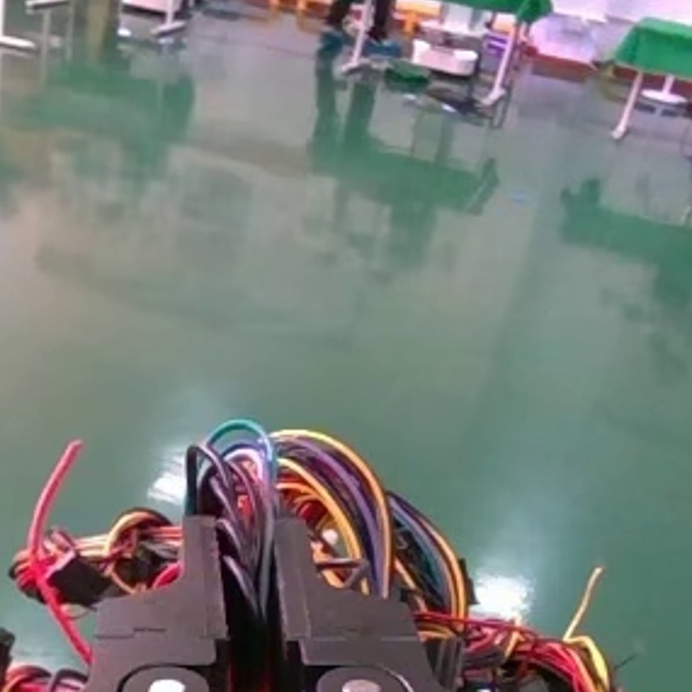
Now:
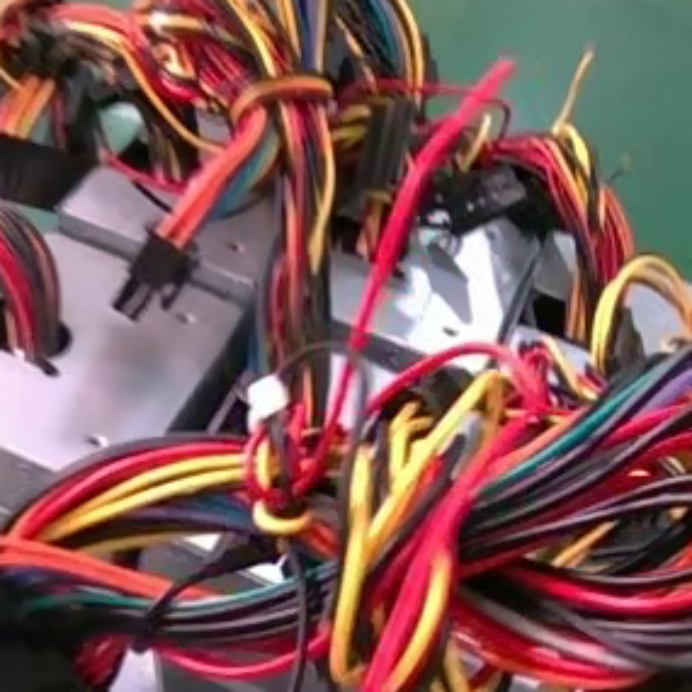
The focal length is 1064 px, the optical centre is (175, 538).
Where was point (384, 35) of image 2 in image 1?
[432, 571]
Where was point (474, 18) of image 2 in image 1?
[480, 432]
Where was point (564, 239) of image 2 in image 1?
out of view
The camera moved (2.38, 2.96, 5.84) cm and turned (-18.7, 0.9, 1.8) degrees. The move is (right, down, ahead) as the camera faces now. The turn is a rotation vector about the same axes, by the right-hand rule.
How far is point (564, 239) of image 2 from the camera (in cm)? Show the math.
In image 1: out of view, so can't triangulate
Estimated depth ≈ 30.9 cm
